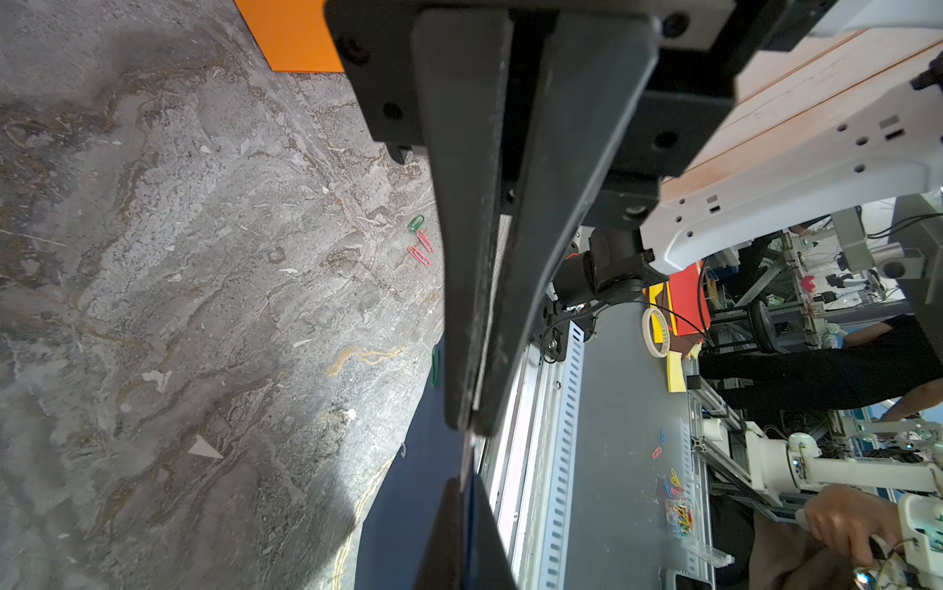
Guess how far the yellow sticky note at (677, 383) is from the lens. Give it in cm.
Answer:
approximately 66.1 cm
